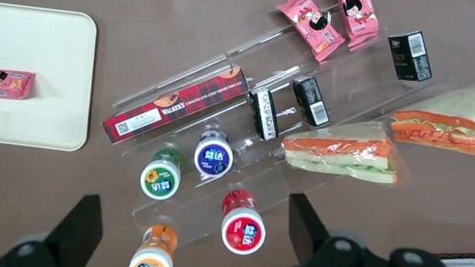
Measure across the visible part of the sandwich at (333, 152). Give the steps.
Actual size ≈ 14.1 cm
Edges: (284, 152), (392, 152)
Size in pixels = 392 − 284 = 108 px
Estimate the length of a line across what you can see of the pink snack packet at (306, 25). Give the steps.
Actual size ≈ 4.8 cm
Edges: (299, 32), (321, 15)
Size in pixels = √((321 − 299)² + (32 − 15)²) = 28 px
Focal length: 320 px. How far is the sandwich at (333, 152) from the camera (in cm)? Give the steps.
Depth = focal length × actual size ÷ size in pixels = 320 × 14.1 ÷ 108 = 41.8 cm
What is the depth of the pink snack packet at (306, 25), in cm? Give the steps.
Depth = focal length × actual size ÷ size in pixels = 320 × 4.8 ÷ 28 = 54.9 cm
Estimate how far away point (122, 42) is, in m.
0.609
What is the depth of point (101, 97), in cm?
61.6
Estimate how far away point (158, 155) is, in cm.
51.6
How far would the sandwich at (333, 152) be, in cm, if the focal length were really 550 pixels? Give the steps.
Depth = focal length × actual size ÷ size in pixels = 550 × 14.1 ÷ 108 = 71.8 cm
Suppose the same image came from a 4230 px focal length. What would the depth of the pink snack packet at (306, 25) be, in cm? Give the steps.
Depth = focal length × actual size ÷ size in pixels = 4230 × 4.8 ÷ 28 = 725.1 cm
